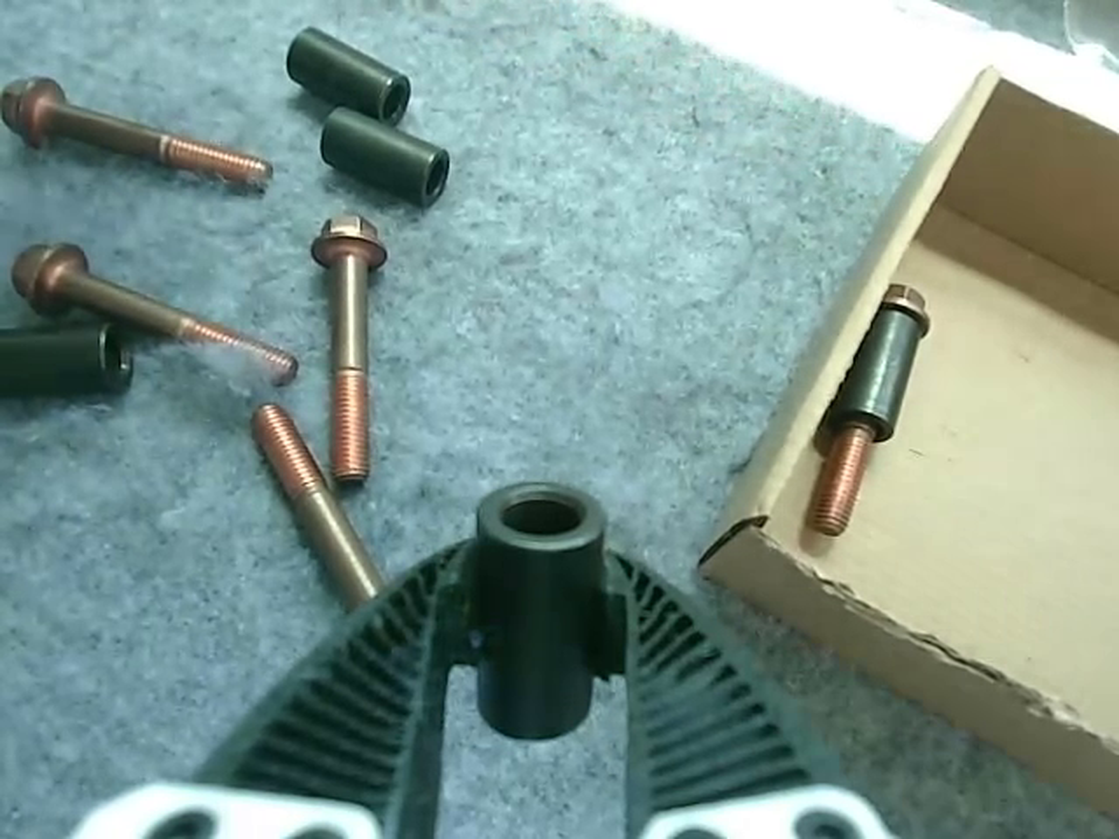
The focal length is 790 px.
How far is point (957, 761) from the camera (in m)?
0.19
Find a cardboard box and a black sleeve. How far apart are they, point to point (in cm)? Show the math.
Cardboard box: pixel (1014, 507), depth: about 22.0 cm
Black sleeve: pixel (539, 638), depth: about 11.2 cm
Offset across the image: about 12.7 cm
Depth offset = 22.0 - 11.2 = 10.8 cm
Straight-line distance = sqrt(offset across the image^2 + depth offset^2) = sqrt(12.7^2 + 10.8^2) = 16.7 cm
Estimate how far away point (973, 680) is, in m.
0.16
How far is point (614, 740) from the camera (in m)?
0.19
